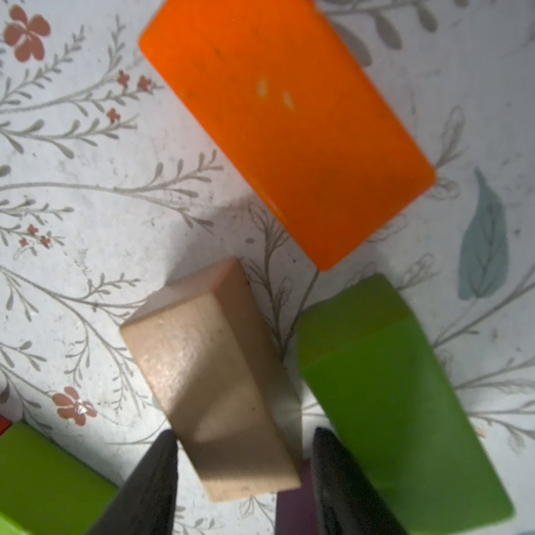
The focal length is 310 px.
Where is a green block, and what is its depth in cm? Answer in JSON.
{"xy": [378, 381], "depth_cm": 7.5}
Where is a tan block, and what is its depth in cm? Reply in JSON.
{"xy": [196, 337], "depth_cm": 8.1}
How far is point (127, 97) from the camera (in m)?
0.094
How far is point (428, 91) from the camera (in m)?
0.081
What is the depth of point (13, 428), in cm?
13.4
